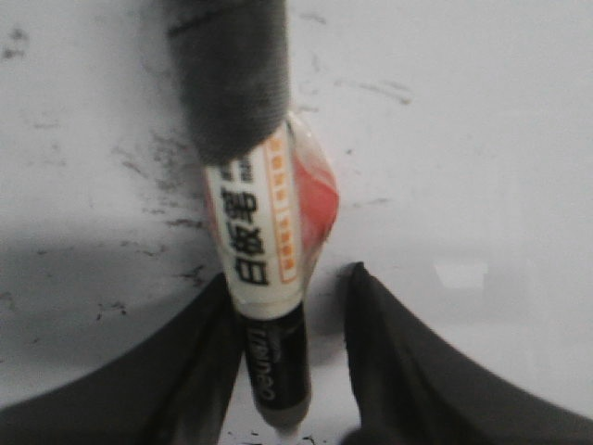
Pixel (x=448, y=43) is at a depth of 9.2 cm.
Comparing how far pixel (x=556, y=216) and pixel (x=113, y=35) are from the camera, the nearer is pixel (x=113, y=35).
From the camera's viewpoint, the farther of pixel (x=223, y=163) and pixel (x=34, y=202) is pixel (x=34, y=202).
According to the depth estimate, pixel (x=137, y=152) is 10.1 cm from the camera.
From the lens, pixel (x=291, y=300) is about 9.2 cm away.
